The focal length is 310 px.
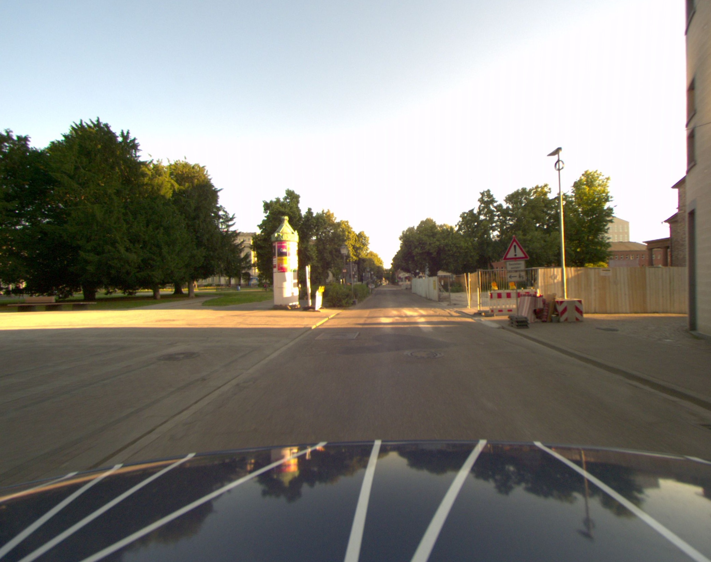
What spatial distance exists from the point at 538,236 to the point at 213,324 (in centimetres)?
4392

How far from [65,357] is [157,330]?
3.78m

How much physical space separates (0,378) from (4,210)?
2602cm

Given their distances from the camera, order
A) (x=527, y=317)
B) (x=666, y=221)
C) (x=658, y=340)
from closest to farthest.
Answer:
(x=658, y=340) < (x=527, y=317) < (x=666, y=221)

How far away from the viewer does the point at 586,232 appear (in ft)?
184

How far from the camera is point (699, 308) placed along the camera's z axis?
21.9ft

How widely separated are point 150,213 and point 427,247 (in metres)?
31.2

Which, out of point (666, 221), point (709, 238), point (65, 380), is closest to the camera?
point (65, 380)

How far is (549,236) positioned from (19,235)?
204 ft

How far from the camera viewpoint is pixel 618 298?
40.9 feet

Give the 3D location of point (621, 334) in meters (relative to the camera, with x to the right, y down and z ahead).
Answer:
(7.67, 1.53, 8.31)

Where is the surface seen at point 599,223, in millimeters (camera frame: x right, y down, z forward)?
(47376, -11092, 56588)

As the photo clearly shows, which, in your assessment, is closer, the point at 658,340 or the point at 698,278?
the point at 698,278

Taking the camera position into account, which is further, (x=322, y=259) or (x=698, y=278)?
(x=322, y=259)

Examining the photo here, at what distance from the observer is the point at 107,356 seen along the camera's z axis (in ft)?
24.7

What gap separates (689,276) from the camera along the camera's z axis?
7.40 m

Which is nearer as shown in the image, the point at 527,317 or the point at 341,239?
the point at 527,317

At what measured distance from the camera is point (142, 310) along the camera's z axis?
62.6 feet

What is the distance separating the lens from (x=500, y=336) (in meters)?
9.21

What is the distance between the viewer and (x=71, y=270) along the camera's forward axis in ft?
91.3

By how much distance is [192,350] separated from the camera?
8.09 metres

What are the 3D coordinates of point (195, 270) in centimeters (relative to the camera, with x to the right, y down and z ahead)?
(-1655, -105, 3400)

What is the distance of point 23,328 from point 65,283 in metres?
22.9
